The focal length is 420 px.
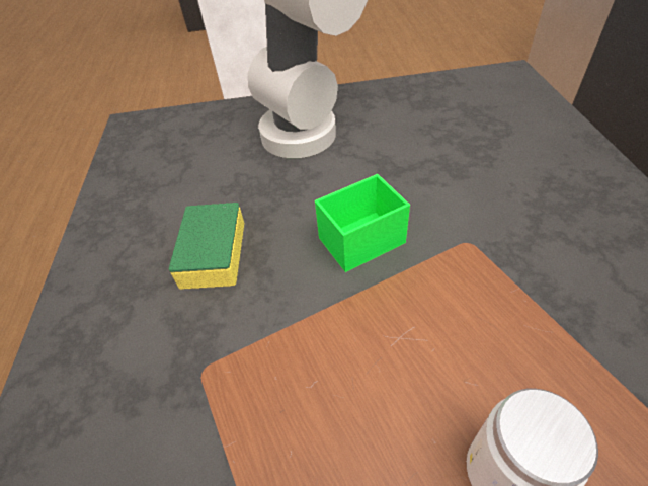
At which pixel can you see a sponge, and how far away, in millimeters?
(208,246), 505 millimeters

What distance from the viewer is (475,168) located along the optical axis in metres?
0.628

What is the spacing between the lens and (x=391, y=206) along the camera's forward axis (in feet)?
1.728

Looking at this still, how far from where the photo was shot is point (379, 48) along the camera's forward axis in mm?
2612

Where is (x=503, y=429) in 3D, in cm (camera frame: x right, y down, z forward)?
(12.1, 12.6, 28.3)

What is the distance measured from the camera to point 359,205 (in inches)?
21.60

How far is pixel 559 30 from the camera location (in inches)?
71.38

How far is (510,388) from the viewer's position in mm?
405

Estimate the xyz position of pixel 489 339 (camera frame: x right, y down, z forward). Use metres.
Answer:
(0.173, 0.101, 0.440)

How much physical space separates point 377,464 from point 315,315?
164 millimetres

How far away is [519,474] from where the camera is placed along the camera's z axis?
272mm

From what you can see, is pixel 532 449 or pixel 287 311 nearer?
pixel 532 449

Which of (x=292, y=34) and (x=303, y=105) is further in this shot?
(x=303, y=105)

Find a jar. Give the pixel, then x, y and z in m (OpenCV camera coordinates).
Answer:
(533, 443), at (0.137, 0.132, 0.276)

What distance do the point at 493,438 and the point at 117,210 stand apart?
565mm

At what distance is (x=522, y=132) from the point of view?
2.234 feet

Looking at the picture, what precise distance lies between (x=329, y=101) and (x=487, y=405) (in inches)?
18.38

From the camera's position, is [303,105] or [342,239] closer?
[342,239]

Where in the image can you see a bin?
(356, 213)

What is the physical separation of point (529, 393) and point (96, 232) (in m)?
0.564
